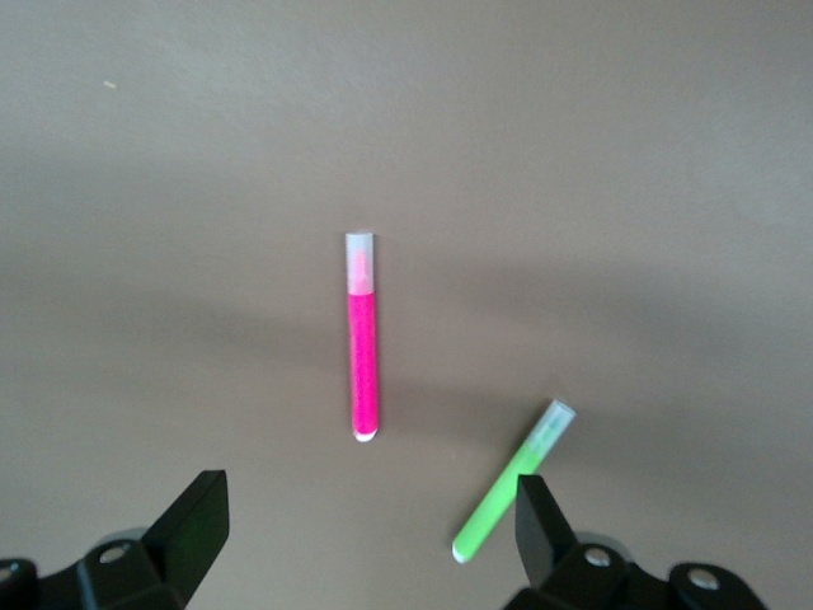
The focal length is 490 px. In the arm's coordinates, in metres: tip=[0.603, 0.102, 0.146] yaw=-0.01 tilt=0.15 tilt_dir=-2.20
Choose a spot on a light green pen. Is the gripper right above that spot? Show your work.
Light green pen: at (557, 418)
Spot straight below the gripper: (410, 346)
Offset right in the picture ~ 0.091 m
Offset up in the picture ~ -0.043 m
Picture right, in the arm's axes = (cos(yaw), sin(yaw)) = (cos(-0.01), sin(-0.01)) = (1.000, -0.010)
Picture up, in the arm's axes = (-sin(yaw), cos(yaw)) = (0.010, 1.000)
Move = offset right * picture right + offset up * picture up = 0.091 * (1.000, -0.010) + (-0.043) * (0.010, 1.000) = (0.091, -0.044) m
Goal = tip + move = (0.603, 0.102) + (0.091, -0.044) = (0.694, 0.058) m
Length of the move = sqrt(0.091**2 + (-0.044)**2) = 0.101 m
Lined up (within 0.02 m)? 0.101 >= 0.02, so no
